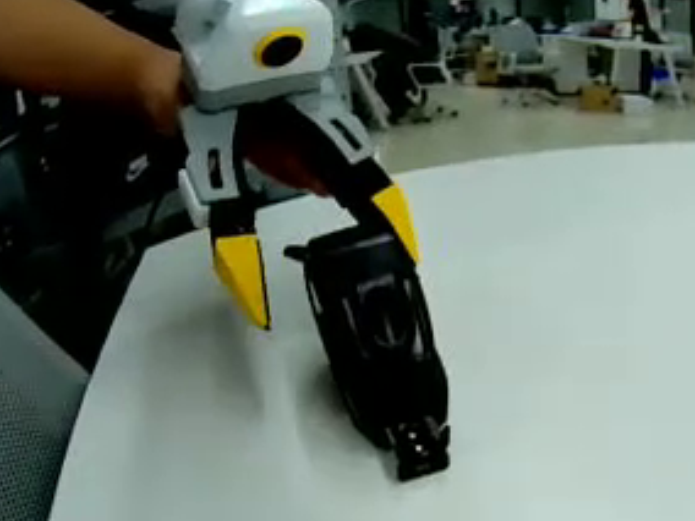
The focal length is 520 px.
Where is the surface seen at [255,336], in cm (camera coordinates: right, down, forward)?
(-6.5, 5.1, 36.1)

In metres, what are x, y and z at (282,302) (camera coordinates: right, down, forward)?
(-0.050, 0.031, 0.397)

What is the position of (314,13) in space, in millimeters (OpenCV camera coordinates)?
(-24, -134, 259)

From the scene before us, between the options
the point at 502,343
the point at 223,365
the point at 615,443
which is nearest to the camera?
the point at 615,443

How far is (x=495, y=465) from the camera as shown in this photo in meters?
0.207

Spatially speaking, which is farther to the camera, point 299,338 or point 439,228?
point 439,228

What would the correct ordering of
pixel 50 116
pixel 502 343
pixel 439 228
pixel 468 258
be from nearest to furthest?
pixel 502 343 < pixel 468 258 < pixel 439 228 < pixel 50 116

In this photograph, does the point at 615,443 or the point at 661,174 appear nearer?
the point at 615,443

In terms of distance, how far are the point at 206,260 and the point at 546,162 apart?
16.15 inches

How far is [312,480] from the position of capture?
0.225m

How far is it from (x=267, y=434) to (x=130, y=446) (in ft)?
0.312

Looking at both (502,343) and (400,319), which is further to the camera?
(502,343)

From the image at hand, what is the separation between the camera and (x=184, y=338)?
38.5cm

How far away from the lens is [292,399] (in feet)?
0.936

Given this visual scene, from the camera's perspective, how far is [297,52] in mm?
268

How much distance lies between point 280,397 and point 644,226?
0.334 m

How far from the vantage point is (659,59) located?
401.2 centimetres

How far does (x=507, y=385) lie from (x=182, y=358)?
9.03 inches

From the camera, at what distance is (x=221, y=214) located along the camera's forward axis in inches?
11.62

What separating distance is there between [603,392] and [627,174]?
15.39 inches

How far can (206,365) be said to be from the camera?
13.45 inches

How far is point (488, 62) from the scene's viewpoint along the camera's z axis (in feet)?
15.803

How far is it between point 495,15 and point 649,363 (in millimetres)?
5870
